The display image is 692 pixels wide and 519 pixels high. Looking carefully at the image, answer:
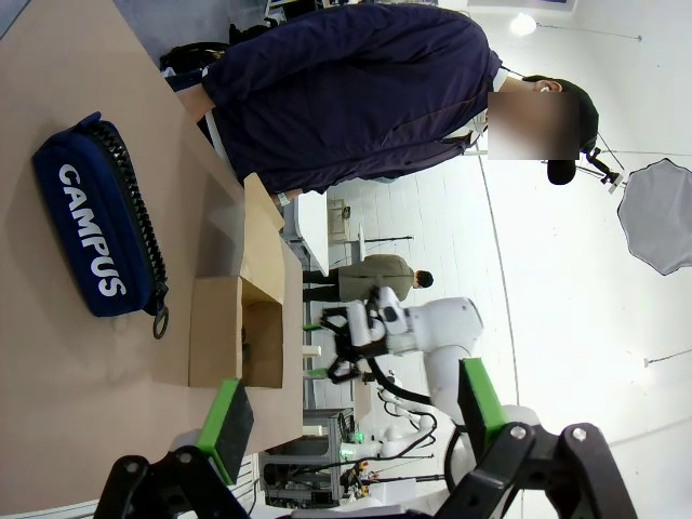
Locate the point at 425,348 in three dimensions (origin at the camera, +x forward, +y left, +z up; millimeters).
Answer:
(702, -146, -154)

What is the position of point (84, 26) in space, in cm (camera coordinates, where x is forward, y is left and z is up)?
(32.9, 31.5, 28.7)

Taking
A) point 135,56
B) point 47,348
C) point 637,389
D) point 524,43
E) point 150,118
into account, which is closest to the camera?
point 47,348

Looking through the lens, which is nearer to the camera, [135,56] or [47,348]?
[47,348]

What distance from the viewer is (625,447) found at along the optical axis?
337.5 centimetres

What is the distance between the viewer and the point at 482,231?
4366 mm

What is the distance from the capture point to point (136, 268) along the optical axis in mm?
350

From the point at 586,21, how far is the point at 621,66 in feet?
3.623

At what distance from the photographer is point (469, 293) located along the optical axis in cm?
421.6

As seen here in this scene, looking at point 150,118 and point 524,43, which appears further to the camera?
point 524,43

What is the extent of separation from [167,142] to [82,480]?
48.9 centimetres

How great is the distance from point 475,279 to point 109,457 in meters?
4.248

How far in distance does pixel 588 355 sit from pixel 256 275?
14.307 ft

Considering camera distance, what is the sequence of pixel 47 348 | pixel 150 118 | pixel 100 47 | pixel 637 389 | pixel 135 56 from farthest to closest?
pixel 637 389, pixel 150 118, pixel 135 56, pixel 100 47, pixel 47 348

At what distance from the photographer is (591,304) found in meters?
3.902

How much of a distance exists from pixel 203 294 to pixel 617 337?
466.9 centimetres

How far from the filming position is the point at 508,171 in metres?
4.510

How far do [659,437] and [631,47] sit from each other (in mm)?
5001

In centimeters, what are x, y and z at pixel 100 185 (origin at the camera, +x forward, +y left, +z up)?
(30.0, 22.2, 7.2)

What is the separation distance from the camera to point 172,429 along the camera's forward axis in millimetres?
508

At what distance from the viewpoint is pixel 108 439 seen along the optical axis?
367 millimetres

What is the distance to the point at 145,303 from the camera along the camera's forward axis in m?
0.376

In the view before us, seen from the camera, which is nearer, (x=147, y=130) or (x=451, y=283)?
(x=147, y=130)
